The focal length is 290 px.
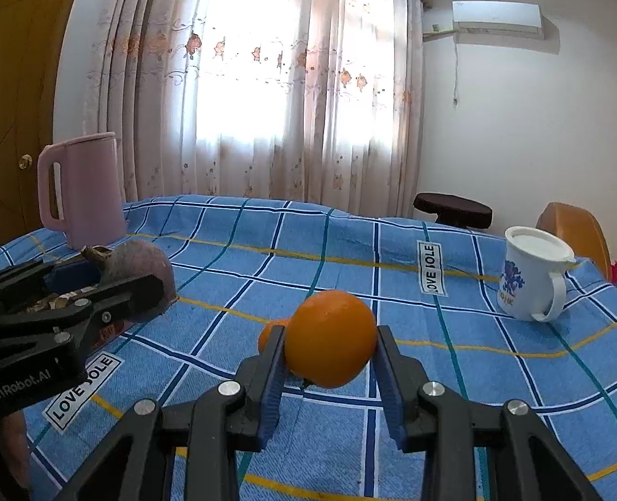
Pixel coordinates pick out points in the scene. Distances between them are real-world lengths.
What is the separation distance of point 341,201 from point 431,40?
1876 mm

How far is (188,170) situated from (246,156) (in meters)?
0.315

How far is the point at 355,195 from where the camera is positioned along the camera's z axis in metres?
1.964

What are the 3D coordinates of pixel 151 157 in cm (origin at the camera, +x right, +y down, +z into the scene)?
(-64.2, -38.0, 100.8)

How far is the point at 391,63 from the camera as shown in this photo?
5.877ft

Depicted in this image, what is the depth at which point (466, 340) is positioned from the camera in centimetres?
24.9

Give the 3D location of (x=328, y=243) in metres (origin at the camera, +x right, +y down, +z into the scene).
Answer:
(0.030, -0.011, 0.428)

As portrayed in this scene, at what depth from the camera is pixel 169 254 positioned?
434mm

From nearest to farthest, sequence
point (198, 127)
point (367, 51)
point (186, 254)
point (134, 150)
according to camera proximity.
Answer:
point (186, 254) → point (134, 150) → point (198, 127) → point (367, 51)

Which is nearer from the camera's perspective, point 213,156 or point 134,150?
point 134,150

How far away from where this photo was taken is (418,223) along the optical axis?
1.417ft

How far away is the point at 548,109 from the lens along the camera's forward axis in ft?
4.786

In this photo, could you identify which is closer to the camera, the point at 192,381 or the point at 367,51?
the point at 192,381

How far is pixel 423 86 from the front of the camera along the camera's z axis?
2.139 metres

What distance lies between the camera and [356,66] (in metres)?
1.601

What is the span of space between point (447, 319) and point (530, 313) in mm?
117

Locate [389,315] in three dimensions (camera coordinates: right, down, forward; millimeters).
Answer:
(86, 69, 296)

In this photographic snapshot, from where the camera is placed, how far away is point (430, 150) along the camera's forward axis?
2.323m

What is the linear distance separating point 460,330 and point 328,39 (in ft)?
5.540

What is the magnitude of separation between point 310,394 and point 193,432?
157 millimetres

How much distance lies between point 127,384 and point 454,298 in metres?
0.370

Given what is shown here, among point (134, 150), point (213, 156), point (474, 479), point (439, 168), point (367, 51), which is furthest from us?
point (439, 168)

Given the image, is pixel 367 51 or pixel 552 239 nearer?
pixel 552 239
